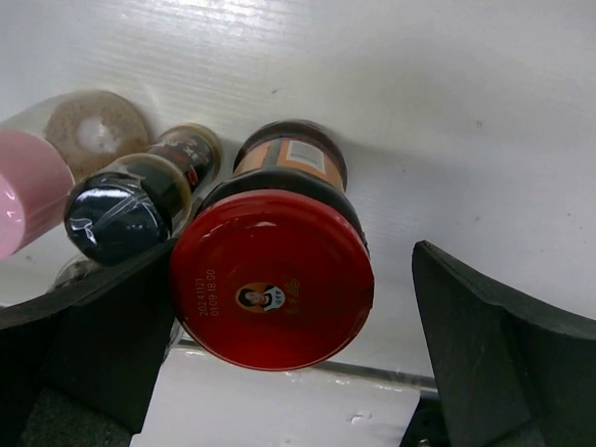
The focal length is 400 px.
Which sits nearest the claw tips: the bottle near (134, 204) or the red-lidded jar near (273, 280)? The red-lidded jar.
